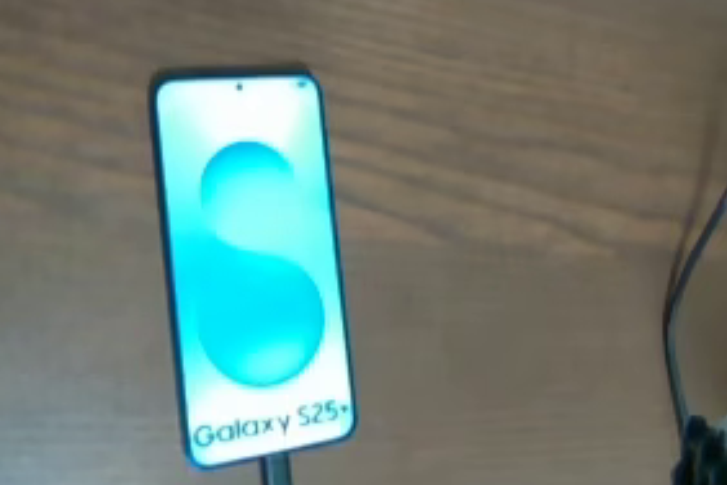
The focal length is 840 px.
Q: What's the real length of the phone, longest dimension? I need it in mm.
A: 157
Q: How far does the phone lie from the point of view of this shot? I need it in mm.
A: 348
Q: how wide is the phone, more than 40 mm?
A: Yes
